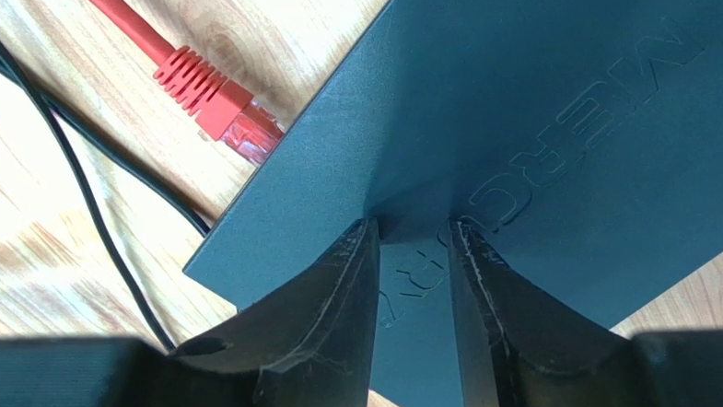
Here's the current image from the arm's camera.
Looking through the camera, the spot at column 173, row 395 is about 1.6 in away.
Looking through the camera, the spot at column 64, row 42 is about 6.7 in away.
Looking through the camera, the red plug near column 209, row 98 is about 6.0 in away.
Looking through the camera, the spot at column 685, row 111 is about 4.6 in away.
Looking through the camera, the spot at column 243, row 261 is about 6.7 in away.
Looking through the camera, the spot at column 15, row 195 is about 8.1 in away.
